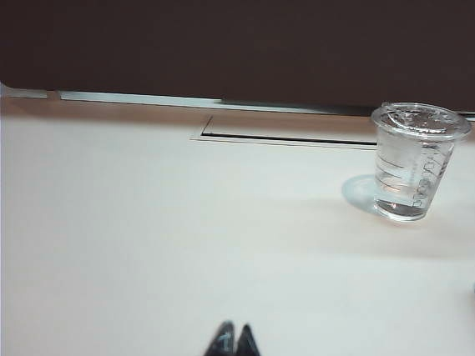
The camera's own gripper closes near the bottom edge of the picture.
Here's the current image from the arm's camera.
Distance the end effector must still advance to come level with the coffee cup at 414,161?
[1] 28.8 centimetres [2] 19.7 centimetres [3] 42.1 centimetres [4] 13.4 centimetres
[1] 28.8 centimetres
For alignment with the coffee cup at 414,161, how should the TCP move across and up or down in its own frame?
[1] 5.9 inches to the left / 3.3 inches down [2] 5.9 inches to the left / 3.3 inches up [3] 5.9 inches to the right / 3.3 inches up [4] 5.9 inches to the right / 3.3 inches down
[4] 5.9 inches to the right / 3.3 inches down
